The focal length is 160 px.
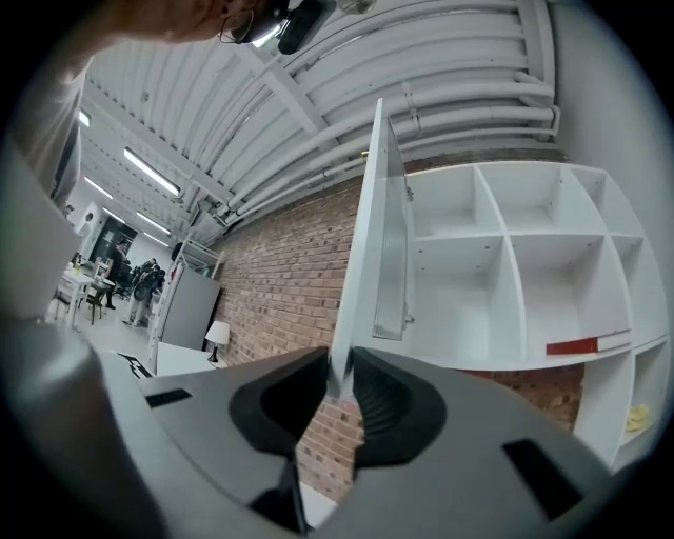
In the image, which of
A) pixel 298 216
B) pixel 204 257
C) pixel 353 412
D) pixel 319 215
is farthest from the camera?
pixel 204 257

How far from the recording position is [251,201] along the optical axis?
1795 millimetres

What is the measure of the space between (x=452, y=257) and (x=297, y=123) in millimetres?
1721

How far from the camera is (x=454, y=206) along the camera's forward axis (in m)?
0.600

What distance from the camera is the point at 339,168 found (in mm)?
1220

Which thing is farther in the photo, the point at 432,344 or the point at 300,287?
the point at 300,287

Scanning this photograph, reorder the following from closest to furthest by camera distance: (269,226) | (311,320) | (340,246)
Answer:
(311,320) < (340,246) < (269,226)

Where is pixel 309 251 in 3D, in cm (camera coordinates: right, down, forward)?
(-23.0, -12.9, 115.9)

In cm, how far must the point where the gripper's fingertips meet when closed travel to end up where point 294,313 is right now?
94.8

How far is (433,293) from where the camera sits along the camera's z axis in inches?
21.90

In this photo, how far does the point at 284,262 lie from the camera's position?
1264 millimetres

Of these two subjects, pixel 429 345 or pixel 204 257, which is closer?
pixel 429 345

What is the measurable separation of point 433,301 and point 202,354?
1.907 meters

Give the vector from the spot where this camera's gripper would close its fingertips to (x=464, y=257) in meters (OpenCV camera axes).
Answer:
(0.406, -0.088, 0.325)

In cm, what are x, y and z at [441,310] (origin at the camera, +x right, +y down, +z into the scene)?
(37.4, 15.3, 51.8)

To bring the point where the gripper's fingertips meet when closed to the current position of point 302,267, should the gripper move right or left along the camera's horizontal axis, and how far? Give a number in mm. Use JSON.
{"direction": "left", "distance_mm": 260}

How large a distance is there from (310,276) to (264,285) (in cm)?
52.3

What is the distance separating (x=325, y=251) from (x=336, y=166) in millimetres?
786

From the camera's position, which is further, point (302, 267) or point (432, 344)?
point (302, 267)

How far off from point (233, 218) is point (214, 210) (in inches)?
32.91

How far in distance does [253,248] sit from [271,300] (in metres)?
0.909

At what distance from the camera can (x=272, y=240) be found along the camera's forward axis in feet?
5.111

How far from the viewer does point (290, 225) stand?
58.51 inches

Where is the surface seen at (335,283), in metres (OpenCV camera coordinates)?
(-0.027, 0.088, 0.910)

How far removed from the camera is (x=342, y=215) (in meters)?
1.133

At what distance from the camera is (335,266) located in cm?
96.3

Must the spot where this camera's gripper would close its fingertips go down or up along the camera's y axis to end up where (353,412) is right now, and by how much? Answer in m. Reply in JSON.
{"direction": "down", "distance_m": 0.584}
